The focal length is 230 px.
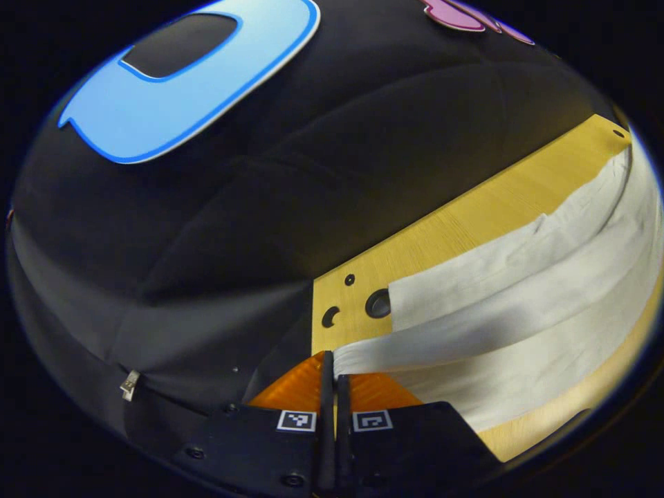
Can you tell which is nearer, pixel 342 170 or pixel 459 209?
pixel 342 170

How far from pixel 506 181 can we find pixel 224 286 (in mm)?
575

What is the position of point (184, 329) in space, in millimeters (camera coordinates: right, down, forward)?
(-309, 188, 358)

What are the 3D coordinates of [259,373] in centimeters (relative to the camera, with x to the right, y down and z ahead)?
(-17.7, 34.0, 43.5)

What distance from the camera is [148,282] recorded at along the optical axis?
30.1cm

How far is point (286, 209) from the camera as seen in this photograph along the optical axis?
27.9cm

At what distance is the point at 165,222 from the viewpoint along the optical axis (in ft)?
0.769

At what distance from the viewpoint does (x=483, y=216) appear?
0.975 feet

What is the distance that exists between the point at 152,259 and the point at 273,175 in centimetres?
25.6

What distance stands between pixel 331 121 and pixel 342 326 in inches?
12.68

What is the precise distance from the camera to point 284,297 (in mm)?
445

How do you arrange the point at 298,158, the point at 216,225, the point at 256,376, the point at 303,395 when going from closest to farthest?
the point at 303,395, the point at 298,158, the point at 216,225, the point at 256,376

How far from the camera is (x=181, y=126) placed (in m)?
0.145

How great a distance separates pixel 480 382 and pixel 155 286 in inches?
20.25

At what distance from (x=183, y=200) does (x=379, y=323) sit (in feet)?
1.053

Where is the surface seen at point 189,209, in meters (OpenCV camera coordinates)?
(-0.179, -0.057, 0.233)

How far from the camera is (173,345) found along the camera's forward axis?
342mm

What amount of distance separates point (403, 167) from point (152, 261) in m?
0.412

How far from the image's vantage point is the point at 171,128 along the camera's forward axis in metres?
0.142

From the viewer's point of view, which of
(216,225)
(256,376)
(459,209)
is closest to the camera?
(216,225)

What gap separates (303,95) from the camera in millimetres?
161

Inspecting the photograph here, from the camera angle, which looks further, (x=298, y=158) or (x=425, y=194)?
(x=425, y=194)

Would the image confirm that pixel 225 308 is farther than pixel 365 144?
Yes
